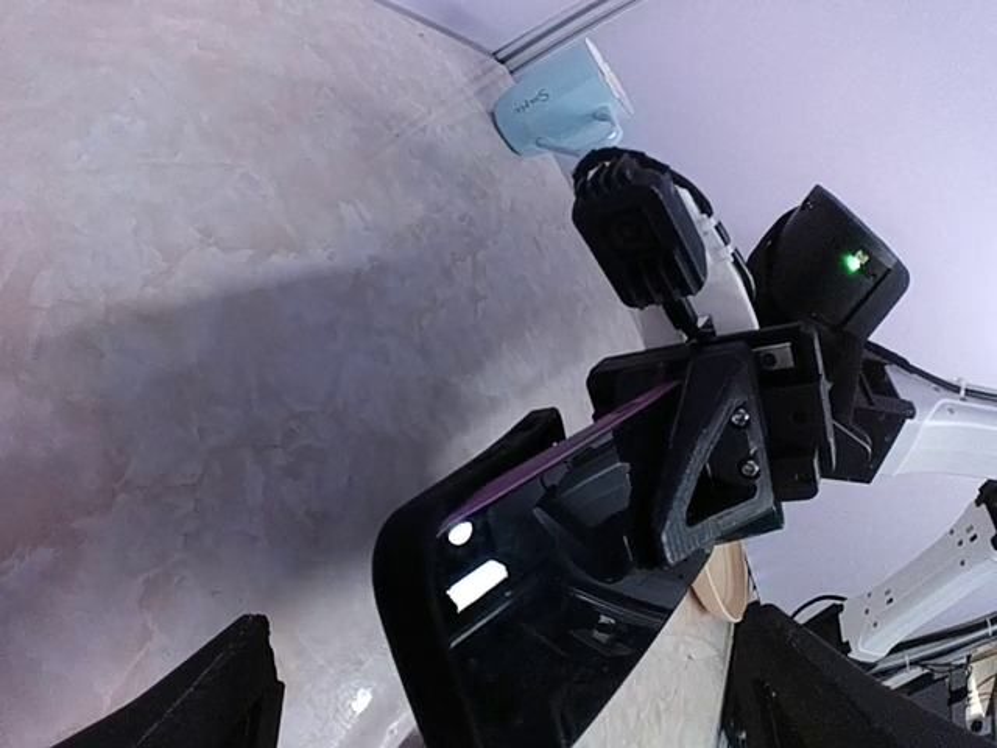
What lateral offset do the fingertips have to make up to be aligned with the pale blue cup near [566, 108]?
57 millimeters to the right
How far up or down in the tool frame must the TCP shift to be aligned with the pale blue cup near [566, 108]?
102 millimeters up
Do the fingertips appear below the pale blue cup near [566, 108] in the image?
yes
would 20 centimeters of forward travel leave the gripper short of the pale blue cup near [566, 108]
yes
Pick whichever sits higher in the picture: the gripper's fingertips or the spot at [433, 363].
the spot at [433, 363]
